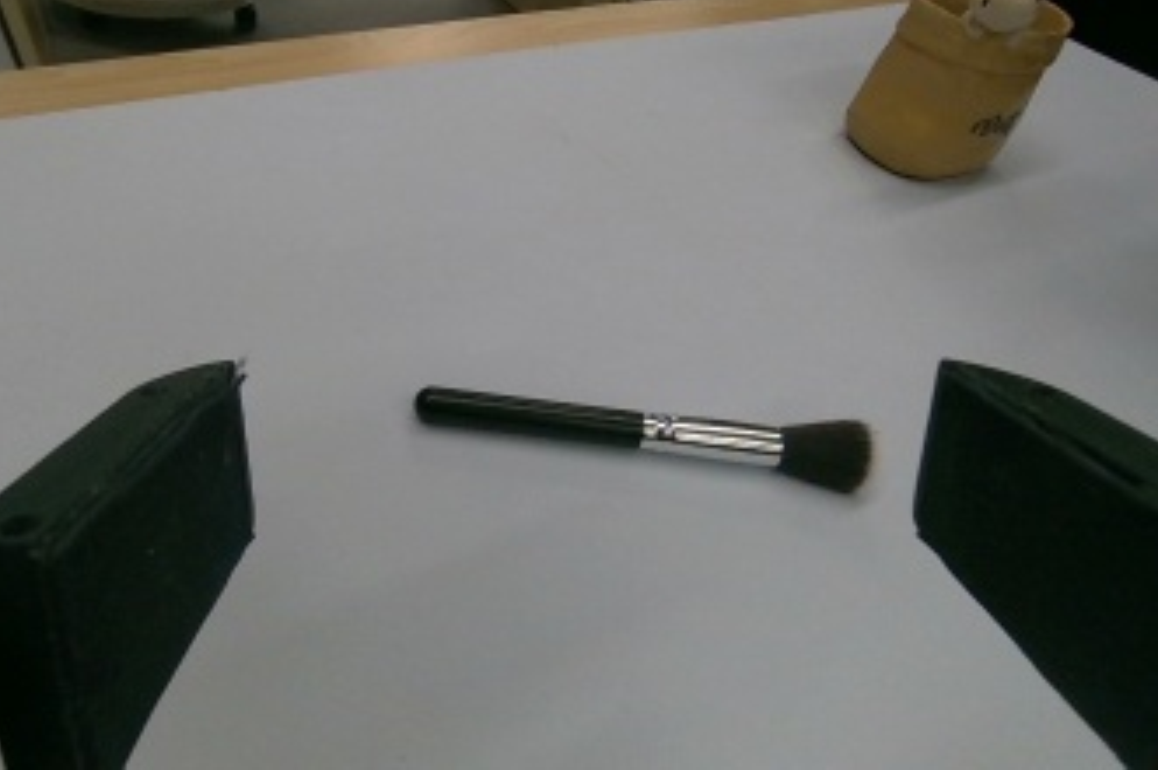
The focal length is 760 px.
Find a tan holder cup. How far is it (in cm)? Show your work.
Pixel: (949, 85)
Edges: (889, 39), (1018, 114)
Size in pixels = √((1018 − 889)² + (114 − 39)²) = 149 px
Physical size ≈ 7.3 cm
Depth = focal length × physical size ÷ size in pixels = 760 × 7.3 ÷ 149 = 37.2 cm
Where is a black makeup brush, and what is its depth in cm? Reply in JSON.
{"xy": [816, 453], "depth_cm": 24.1}
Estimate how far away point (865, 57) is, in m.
0.505
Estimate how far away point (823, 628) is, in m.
0.212
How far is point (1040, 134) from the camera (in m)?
0.446
